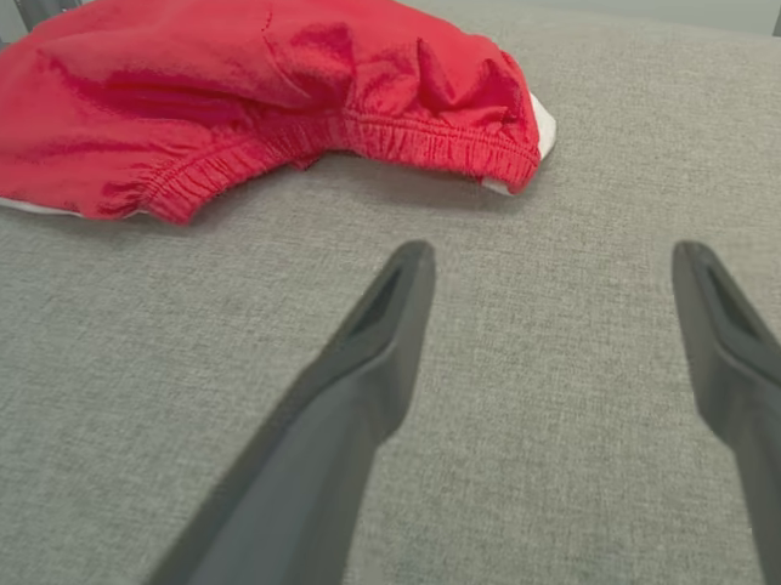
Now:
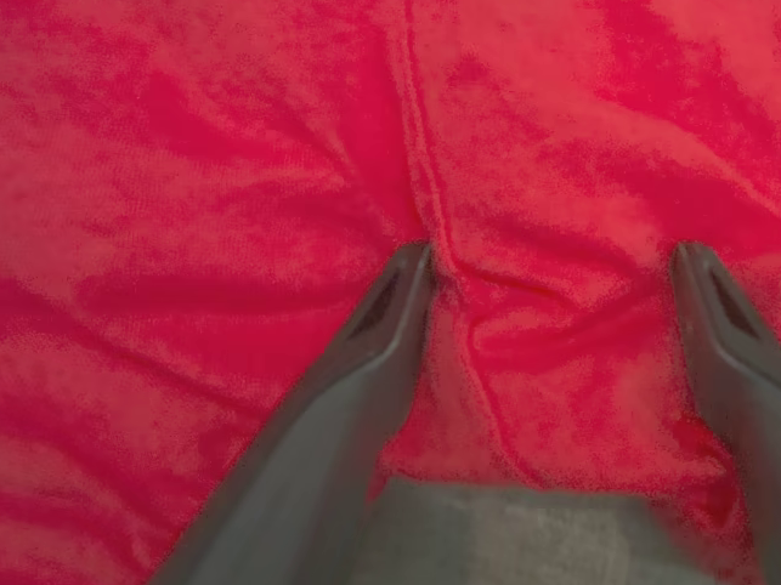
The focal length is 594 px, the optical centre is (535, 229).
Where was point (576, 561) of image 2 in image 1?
[341, 206]
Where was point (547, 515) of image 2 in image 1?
[331, 195]
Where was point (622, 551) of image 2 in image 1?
[361, 202]
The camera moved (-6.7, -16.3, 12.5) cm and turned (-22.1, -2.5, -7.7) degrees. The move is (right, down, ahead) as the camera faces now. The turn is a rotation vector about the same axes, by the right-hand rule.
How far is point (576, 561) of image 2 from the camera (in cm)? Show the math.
In image 1: (341, 206)
Lens distortion: small
With the camera's turn undone = (341, 206) rotated by (22.1, 2.5, 7.7) degrees = (373, -65)
Parallax in y = -65 - 561 = -626 px
Pixels from centre = -65 - 229 = -294 px
Depth = (focal length * move down - pixels from centre * move ahead) / parallax = (594 * (-16.3) - (-294) * 12.5) / (-626) = (-9682.2 - (-3675)) / (-626) = -6007.2 / (-626) = 9.6 cm
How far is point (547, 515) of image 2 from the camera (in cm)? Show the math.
In image 1: (331, 195)
Lens distortion: small
With the camera's turn undone = (331, 195) rotated by (22.1, 2.5, 7.7) degrees = (362, -79)
Parallax in y = -79 - 515 = -594 px
Pixels from centre = -79 - 229 = -308 px
Depth = (focal length * move down - pixels from centre * move ahead) / parallax = (594 * (-16.3) - (-308) * 12.5) / (-594) = (-9682.2 - (-3850)) / (-594) = -5832.2 / (-594) = 9.8 cm
